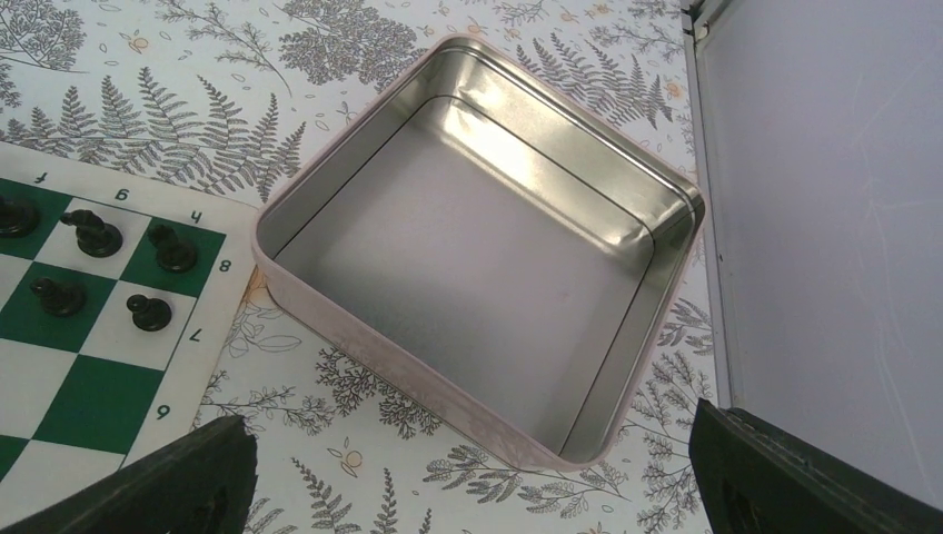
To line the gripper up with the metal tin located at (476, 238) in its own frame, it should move 0.006 metres left and 0.035 metres down.
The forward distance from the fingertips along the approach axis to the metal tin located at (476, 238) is 0.200 metres.
